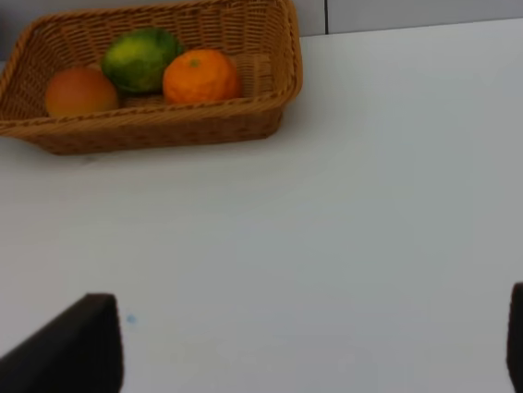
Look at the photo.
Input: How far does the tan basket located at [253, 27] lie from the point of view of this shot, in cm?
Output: The depth is 61.6 cm.
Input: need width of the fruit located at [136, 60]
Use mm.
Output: roughly 60 mm
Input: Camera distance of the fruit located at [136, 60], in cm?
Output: Somewhere near 55.7 cm.
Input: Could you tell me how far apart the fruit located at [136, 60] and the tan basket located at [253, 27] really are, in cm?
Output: I'd say 13.6 cm.
